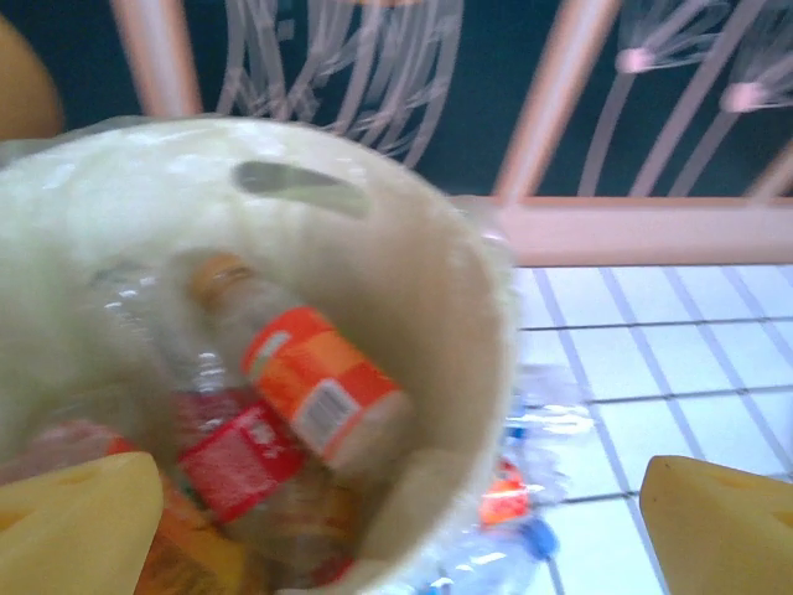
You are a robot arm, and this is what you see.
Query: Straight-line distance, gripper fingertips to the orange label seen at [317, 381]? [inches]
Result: Roughly 6.9 in.
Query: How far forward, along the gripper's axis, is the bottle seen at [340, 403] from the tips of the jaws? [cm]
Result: 13.6 cm ahead.
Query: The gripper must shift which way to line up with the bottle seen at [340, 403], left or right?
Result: Left for the bottle seen at [340, 403].
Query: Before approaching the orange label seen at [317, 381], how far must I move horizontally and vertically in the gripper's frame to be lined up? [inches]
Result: Move the gripper 1.7 in to the left and 3.3 in down.
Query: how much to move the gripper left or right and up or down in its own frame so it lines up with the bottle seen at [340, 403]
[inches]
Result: The in-plane displacement from the gripper axis to the bottle seen at [340, 403] amounts to 1.2 in to the left and 3.5 in down.
